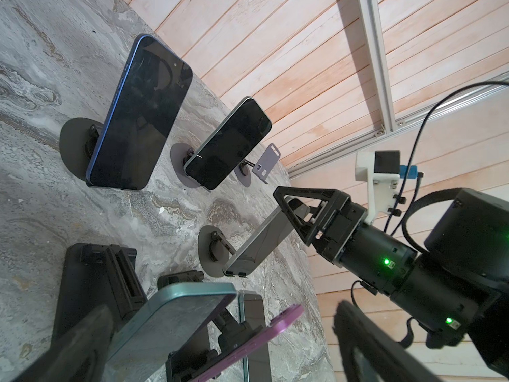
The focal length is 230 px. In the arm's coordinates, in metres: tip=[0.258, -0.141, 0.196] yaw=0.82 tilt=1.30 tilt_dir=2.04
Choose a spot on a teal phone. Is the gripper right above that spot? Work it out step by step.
Teal phone: at (171, 313)
Spot straight below the gripper: (140, 326)
Error right in the picture ~ 0.014 m
Error up in the picture ~ 0.007 m
Picture right, in the arm's axes = (cos(yaw), sin(yaw)) = (cos(0.82), sin(0.82)) = (0.682, 0.731)
Picture up, in the arm's axes = (-sin(yaw), cos(yaw)) = (-0.731, 0.682)
Move = error right * picture right + error up * picture up = 0.014 * (0.682, 0.731) + 0.007 * (-0.731, 0.682) = (0.004, 0.015) m
Goal = tip + move = (0.258, -0.141) + (0.004, 0.015) = (0.262, -0.126) m
Distance to move = sqrt(0.004**2 + 0.015**2) = 0.016 m
Lined up (within 0.02 m)? 0.016 < 0.02, so yes
